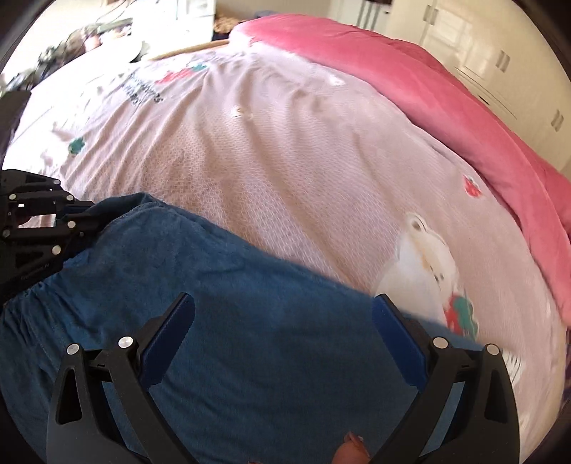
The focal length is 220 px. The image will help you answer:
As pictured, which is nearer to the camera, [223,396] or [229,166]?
[223,396]

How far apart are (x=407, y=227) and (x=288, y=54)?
440 millimetres

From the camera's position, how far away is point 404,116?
0.954ft

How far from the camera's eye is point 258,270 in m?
0.135

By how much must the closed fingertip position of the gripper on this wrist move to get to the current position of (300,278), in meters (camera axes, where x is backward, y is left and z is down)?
(-0.006, -0.010, -0.010)

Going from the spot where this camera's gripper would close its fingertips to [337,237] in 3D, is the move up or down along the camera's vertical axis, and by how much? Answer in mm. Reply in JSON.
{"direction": "up", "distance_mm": 35}

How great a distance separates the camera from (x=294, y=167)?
197mm

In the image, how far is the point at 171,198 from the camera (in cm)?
16.8

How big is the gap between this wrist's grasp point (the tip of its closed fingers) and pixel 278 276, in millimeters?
13

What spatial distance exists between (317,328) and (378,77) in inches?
17.04

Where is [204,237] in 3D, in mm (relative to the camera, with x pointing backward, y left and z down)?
(-136, 52, 2)

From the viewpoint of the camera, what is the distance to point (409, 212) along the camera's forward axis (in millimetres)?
184

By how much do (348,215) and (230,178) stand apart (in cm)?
10.6

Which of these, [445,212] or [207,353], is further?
[445,212]

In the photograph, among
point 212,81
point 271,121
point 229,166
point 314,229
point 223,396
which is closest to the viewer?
point 223,396

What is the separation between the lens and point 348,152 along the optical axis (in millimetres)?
217

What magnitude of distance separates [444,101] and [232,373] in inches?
18.49

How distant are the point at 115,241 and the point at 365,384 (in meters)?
0.186

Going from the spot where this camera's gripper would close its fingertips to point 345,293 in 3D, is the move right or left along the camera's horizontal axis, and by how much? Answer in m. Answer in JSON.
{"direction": "right", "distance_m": 0.038}

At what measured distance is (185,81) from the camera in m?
0.295

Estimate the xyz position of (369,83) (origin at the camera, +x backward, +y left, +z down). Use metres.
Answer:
(-0.323, -0.165, -0.292)

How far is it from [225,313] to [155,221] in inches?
2.95

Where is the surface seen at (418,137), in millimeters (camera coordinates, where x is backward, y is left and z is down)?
(-261, -203, -147)

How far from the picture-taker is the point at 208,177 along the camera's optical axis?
0.183 meters

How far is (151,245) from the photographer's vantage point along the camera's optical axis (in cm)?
12.2

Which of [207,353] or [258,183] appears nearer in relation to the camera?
[207,353]

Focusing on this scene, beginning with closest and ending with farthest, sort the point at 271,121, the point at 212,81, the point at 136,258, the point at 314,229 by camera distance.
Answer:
the point at 136,258 → the point at 314,229 → the point at 271,121 → the point at 212,81
